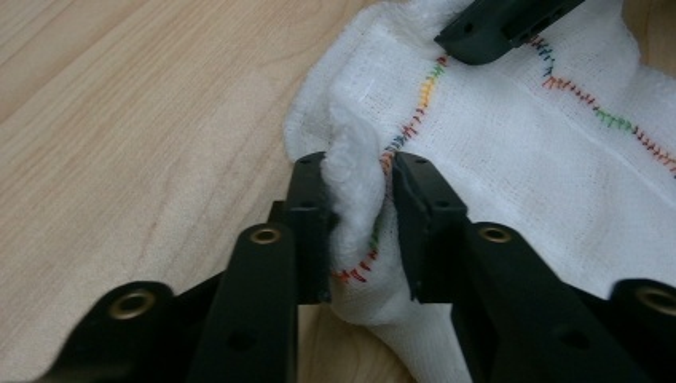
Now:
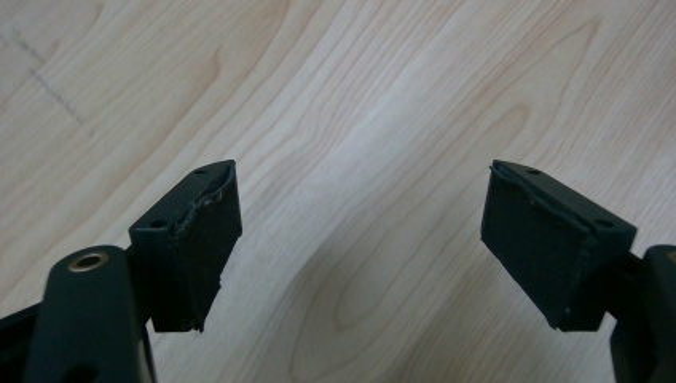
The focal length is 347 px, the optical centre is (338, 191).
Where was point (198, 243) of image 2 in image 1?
on the gripper
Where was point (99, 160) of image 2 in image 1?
out of view
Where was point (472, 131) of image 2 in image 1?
out of view
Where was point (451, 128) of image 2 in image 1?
out of view
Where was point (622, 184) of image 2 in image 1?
out of view
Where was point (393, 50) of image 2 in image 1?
out of view
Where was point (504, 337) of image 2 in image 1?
out of view
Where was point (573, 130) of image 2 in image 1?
out of view
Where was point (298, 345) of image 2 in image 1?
out of view
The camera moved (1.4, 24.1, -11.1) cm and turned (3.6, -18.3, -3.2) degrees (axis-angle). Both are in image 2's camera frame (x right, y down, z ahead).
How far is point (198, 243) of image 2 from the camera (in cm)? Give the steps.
In image 1: it moves with the camera, so can't triangulate
Estimated depth ≈ 7.5 cm
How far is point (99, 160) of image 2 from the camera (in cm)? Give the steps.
In image 1: out of view, so can't triangulate
Estimated depth ≈ 15.8 cm
